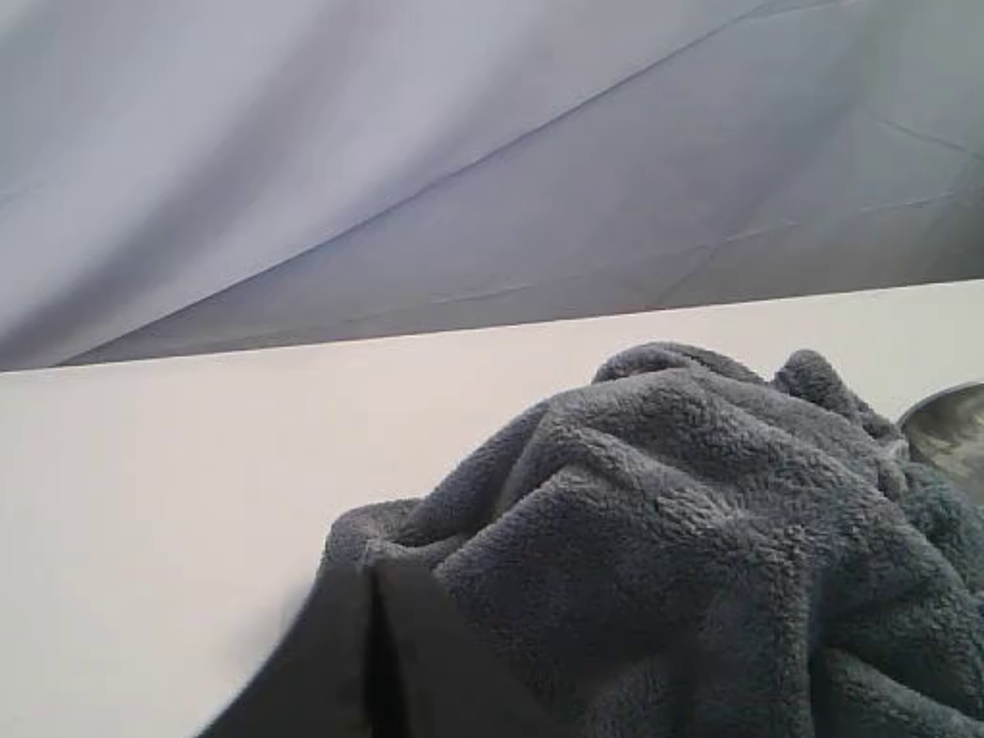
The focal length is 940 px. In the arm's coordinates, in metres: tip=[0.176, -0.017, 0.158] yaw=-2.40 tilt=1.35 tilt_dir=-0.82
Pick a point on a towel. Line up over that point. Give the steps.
Towel: at (713, 555)
Where the gripper would land: below the picture
Gap right in the picture ≈ 0.105 m
Gap up in the picture ≈ 0.153 m
Picture right, in the arm's axes = (cos(yaw), sin(yaw)) = (cos(-2.40), sin(-2.40)) = (-0.737, -0.675)
Picture up, in the arm's axes = (-sin(yaw), cos(yaw)) = (0.675, -0.737)
Move = gap right × picture right + gap up × picture up = 0.105 × (-0.737, -0.675) + 0.153 × (0.675, -0.737) = (0.026, -0.184) m
Goal = tip + move = (0.176, -0.017) + (0.026, -0.184) = (0.202, -0.201) m
Distance to move = √(0.026² + (-0.184)²) = 0.186 m
Lined up before moving (within 0.02 m)? 0.186 ≥ 0.02, so no
